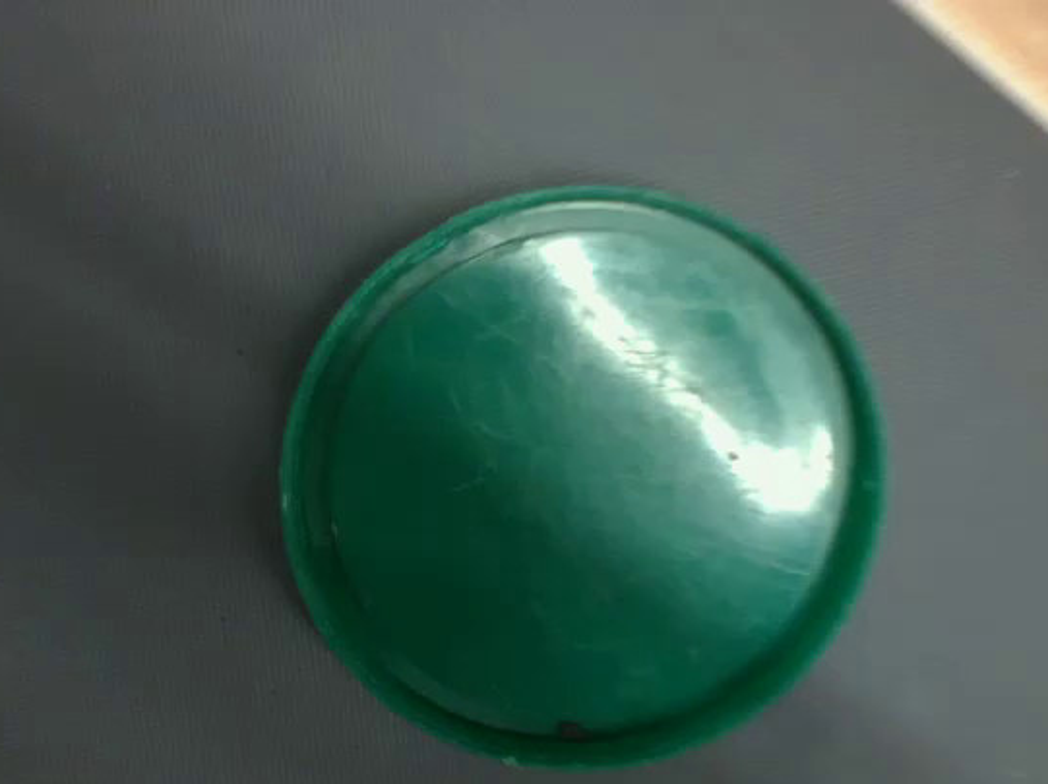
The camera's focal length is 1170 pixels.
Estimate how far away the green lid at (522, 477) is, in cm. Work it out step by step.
Actual size ≈ 9.0 cm
Opposite edges: (281, 477), (880, 477)
Size in pixels = 880 - 281 = 599 px
Depth = focal length · actual size / size in pixels = 1170 · 9.0 / 599 = 17.6 cm
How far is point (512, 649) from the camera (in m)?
0.18
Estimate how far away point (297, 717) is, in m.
0.18
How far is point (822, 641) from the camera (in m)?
0.18
